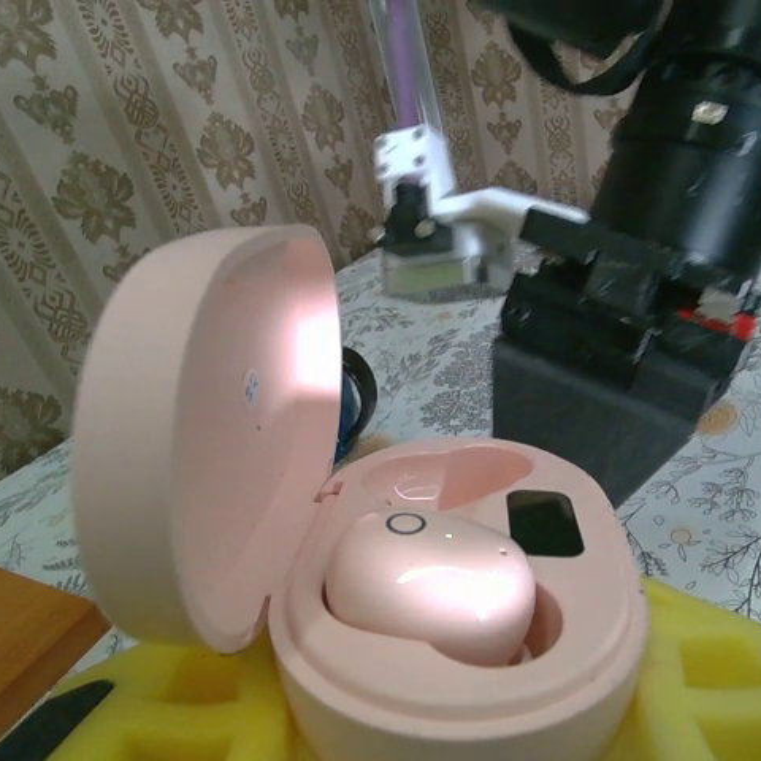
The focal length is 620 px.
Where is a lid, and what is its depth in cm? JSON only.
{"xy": [206, 405], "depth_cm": 6.4}
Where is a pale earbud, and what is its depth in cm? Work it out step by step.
Pixel: (439, 579)
Opposite edges: (333, 548), (533, 612)
Size in the image = √((533 - 333)² + (612 - 548)²) = 210 px
Physical size ≈ 2.0 cm
Depth = focal length × physical size / size in the image = 620 × 2.0 / 210 = 5.9 cm
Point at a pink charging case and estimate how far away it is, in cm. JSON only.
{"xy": [214, 508], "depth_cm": 6.3}
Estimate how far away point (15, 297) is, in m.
0.467
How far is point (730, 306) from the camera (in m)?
0.149
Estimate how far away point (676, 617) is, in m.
0.069
